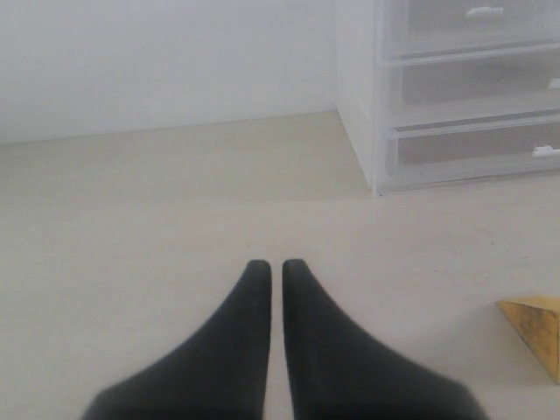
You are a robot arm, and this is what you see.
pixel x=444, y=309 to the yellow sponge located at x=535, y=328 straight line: 2.5 in
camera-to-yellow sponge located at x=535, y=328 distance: 11.4 in
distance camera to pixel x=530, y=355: 11.6 in
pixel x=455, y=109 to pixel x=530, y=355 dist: 8.9 in
